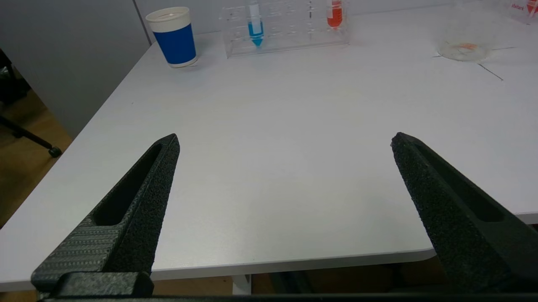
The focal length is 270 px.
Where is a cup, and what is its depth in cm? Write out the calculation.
Location: (169, 20)
Endpoints: (157, 40), (192, 34)
Size in the image = sqrt((192 - 157)^2 + (40 - 34)^2) = 36 px
Actual size: about 6.6 cm
Distance from the camera = focal length * actual size / size in the image = 270 * 6.6 / 36 = 49.5 cm
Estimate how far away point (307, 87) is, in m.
0.42
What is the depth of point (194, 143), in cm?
34.4
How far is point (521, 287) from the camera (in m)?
0.06
